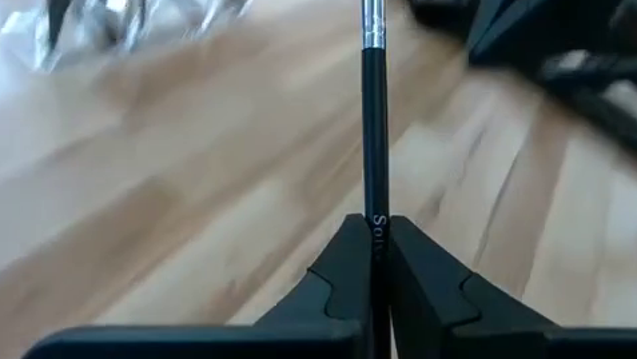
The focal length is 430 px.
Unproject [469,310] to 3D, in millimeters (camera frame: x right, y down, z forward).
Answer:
(22, 19, 62)

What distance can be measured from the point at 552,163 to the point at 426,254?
367 mm

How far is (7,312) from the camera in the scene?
18.5cm

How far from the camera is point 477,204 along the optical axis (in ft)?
1.06

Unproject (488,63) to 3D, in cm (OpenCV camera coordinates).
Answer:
(7.7, -5.3, 19.0)

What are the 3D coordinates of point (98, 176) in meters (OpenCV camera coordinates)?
(-0.117, -0.002, 0.236)

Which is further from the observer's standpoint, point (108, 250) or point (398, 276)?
point (108, 250)

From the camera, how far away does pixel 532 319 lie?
59 mm

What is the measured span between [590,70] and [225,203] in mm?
425

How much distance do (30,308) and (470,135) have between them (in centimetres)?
32.9

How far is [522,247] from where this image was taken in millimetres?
309

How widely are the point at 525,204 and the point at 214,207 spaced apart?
24.4 centimetres

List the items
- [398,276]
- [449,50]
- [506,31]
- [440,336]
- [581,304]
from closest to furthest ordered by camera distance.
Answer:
[440,336] → [398,276] → [506,31] → [581,304] → [449,50]

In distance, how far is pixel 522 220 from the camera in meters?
0.33

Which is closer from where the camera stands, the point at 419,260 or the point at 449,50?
the point at 419,260

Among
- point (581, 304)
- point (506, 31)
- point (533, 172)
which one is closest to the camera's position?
point (506, 31)

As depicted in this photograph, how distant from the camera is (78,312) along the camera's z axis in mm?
194

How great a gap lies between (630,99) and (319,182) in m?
0.44

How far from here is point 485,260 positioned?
0.952 ft

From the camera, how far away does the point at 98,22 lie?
0.29m

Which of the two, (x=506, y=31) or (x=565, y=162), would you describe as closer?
(x=506, y=31)

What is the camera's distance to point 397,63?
0.41 m

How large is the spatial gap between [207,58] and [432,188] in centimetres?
19.2
